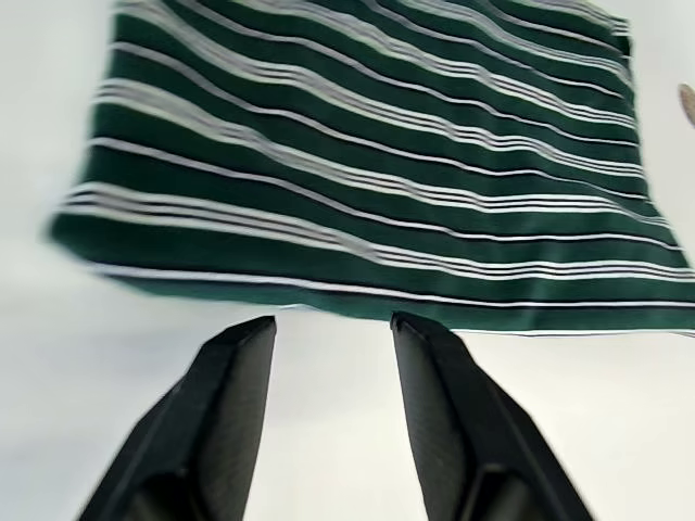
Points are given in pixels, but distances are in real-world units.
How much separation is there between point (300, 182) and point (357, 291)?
0.198 ft

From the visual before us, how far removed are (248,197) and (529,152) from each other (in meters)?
0.184

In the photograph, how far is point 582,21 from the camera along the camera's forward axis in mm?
255

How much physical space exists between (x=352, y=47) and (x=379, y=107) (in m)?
0.037

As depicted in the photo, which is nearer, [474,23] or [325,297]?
[325,297]

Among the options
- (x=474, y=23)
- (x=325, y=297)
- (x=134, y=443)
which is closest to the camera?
(x=134, y=443)

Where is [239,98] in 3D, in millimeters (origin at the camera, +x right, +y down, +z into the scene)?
(-51, -89, 158)

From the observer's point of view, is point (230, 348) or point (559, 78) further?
point (559, 78)

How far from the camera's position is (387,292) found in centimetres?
16.3

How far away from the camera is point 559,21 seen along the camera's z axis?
248 mm

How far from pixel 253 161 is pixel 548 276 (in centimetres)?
17.5

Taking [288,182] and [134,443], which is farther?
[288,182]

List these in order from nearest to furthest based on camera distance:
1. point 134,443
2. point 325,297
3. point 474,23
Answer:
point 134,443, point 325,297, point 474,23

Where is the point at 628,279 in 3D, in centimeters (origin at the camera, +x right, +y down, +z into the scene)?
(17.8, -0.2, 20.8)

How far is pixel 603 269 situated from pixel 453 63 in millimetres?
159

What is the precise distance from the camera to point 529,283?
190mm

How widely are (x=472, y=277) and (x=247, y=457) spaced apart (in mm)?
149

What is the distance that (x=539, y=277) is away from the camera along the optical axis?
193mm

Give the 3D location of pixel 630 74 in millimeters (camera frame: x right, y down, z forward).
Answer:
(238, -174, 271)

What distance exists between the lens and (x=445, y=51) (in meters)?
0.207

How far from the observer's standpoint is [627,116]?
0.851 ft

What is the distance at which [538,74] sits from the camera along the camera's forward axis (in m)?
0.235

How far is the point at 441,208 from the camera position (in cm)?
18.7
